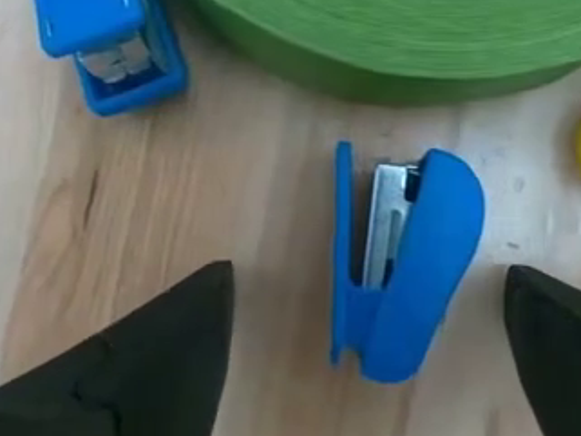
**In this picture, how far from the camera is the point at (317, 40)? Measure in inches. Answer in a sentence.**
From the viewpoint of this photo, the point at (317, 40) is 3.5 inches away.

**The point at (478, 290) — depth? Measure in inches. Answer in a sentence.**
Along the camera's viewing axis, the point at (478, 290) is 4.3 inches out.

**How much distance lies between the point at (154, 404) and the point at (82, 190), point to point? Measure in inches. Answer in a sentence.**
distance from the point at (154, 404) to the point at (82, 190) is roughly 2.2 inches

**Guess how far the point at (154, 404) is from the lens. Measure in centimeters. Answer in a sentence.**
Relative to the camera, the point at (154, 404) sits at a depth of 7.1 centimeters.

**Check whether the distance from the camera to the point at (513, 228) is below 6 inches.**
Yes

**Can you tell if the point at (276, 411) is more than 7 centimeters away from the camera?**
Yes

